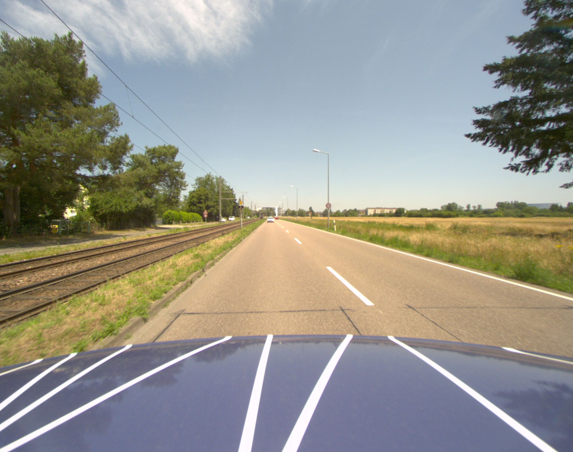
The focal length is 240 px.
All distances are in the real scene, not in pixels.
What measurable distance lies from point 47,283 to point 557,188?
2952 centimetres

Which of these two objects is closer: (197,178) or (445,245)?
(445,245)

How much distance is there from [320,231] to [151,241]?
15354mm

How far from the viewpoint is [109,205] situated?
2623cm

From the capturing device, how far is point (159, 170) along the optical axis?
1227 inches

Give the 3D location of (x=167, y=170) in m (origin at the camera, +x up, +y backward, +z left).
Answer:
(7.79, -31.60, 16.79)

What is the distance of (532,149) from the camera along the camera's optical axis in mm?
16571

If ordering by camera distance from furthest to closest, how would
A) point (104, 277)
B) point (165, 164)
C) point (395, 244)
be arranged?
point (165, 164) > point (395, 244) > point (104, 277)

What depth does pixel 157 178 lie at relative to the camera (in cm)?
3106

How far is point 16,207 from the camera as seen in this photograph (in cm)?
1575

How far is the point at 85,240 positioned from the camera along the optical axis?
1942cm

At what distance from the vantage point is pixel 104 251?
506 inches

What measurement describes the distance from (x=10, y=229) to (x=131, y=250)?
1102cm

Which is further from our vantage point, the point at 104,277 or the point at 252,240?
the point at 252,240

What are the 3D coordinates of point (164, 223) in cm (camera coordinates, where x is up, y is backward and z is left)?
(48, -4844, 2622)

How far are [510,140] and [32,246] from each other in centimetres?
3245

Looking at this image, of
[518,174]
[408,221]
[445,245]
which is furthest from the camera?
[408,221]

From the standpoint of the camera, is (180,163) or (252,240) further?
(180,163)

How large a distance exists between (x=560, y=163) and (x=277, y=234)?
20.9m

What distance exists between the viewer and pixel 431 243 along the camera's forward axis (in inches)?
432

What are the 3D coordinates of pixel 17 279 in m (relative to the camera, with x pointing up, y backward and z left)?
(-1.70, -6.92, 8.56)

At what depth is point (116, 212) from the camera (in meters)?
27.3

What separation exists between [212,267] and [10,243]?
18388mm
